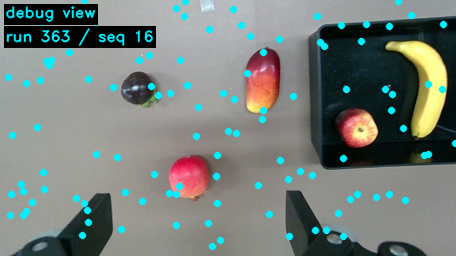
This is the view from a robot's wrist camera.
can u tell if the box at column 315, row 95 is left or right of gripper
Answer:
right
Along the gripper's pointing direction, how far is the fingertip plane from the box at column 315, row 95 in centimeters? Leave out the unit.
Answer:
36.8
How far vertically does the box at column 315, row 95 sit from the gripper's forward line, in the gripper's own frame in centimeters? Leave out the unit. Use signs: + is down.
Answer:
-1.5
